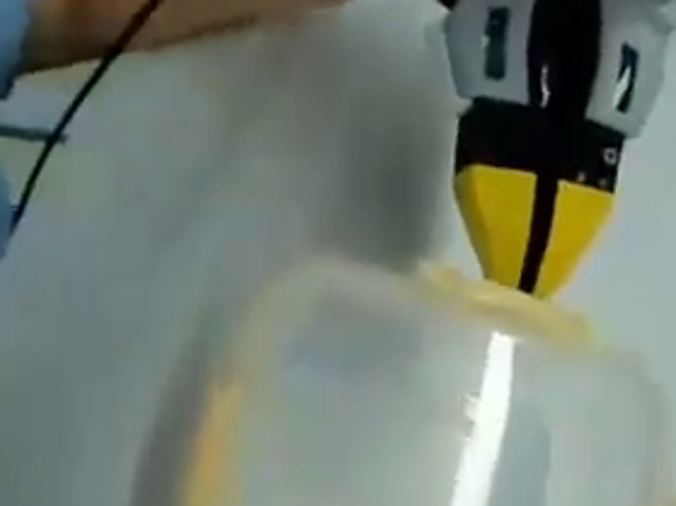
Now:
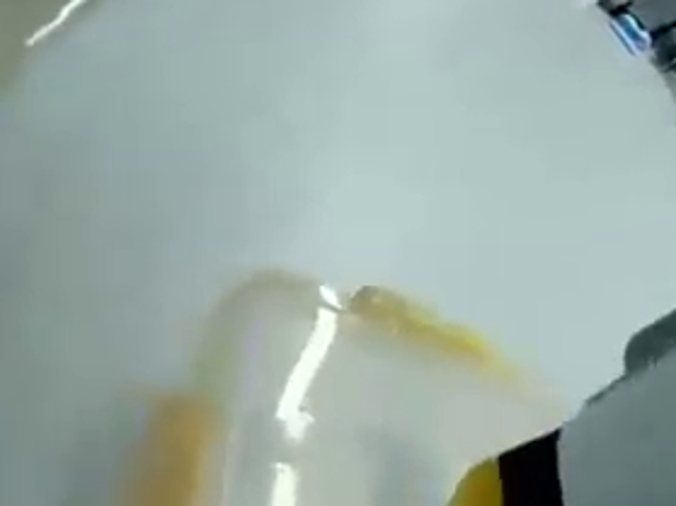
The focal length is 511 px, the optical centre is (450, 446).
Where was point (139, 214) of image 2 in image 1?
[245, 189]
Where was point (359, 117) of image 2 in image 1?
hidden
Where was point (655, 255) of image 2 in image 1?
out of view
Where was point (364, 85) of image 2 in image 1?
hidden
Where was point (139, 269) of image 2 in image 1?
[247, 242]
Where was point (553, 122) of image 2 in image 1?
out of view
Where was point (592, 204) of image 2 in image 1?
out of view
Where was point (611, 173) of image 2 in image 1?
out of view
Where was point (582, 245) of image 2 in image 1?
out of view
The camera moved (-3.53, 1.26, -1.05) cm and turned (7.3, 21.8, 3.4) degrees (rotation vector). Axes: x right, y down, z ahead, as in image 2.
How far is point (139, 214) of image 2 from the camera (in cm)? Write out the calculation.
In image 1: (245, 189)
Lens distortion: too large to triangulate
Depth ≈ 16.8 cm
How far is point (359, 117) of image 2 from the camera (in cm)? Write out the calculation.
In image 1: hidden, so can't triangulate
Depth ≈ 26.9 cm
